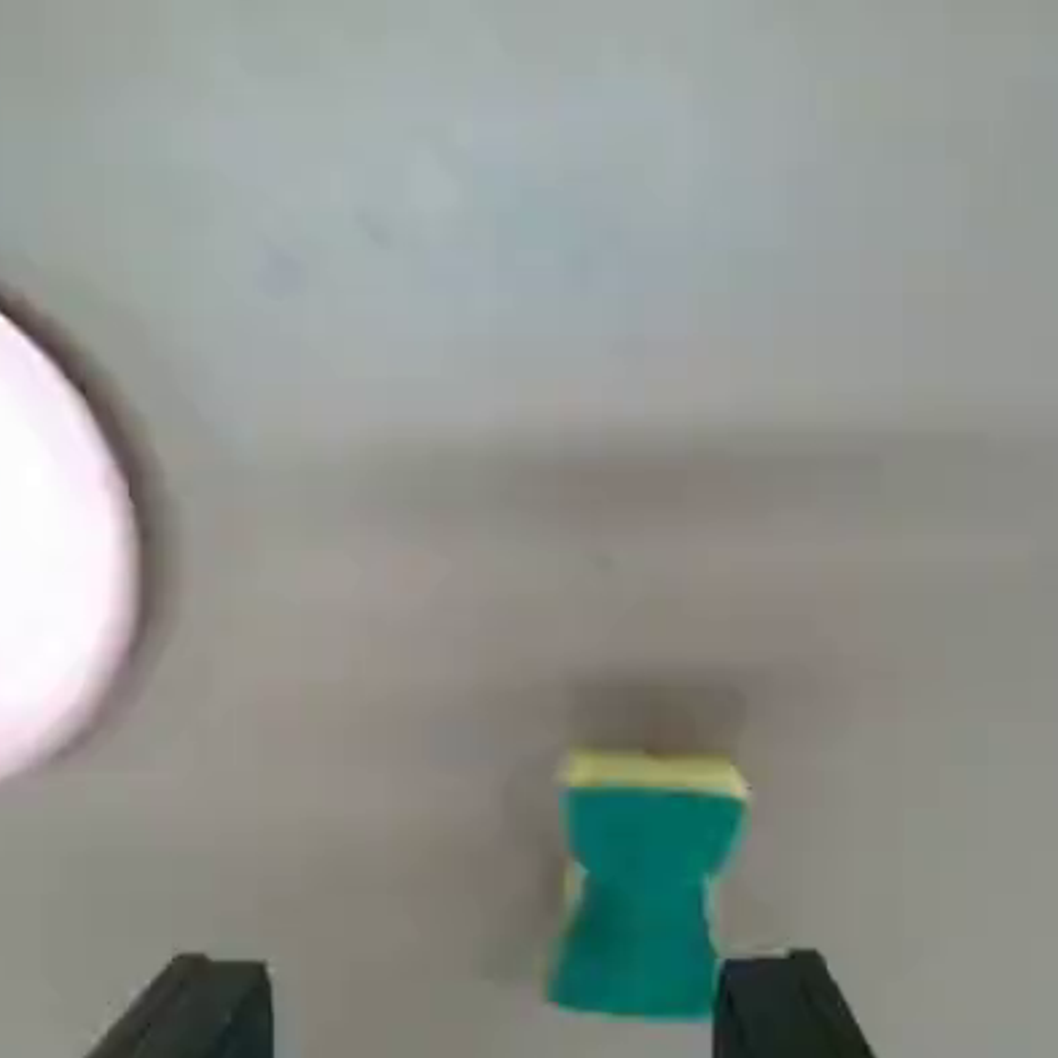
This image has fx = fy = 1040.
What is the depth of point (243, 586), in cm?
38.3
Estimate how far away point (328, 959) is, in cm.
43.1
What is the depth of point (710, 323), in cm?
35.2
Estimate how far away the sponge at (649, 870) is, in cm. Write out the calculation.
Real span: about 10.0 cm
Edges: (640, 1017), (656, 757)
Apparent span = sqrt((656 - 640)^2 + (1017 - 757)^2) = 260 px
Distance from the camera = focal length * real span / apparent span = 1040 * 10.0 / 260 = 40.0 cm
